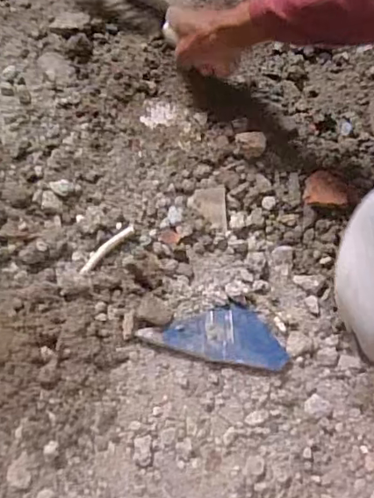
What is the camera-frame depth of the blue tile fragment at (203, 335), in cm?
52.2
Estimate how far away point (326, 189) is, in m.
0.618
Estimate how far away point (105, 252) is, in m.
0.562
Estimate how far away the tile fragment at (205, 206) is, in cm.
60.5
